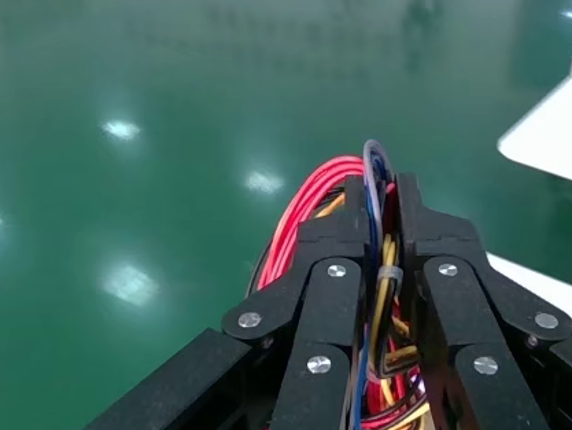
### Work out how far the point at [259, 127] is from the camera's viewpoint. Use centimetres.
276.9cm

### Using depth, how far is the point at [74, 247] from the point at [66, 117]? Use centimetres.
95.2cm

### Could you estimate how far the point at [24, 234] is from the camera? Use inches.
85.0in

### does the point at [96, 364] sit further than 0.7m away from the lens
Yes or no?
yes

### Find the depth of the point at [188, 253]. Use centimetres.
210.5cm

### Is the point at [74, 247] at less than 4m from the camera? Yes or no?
yes

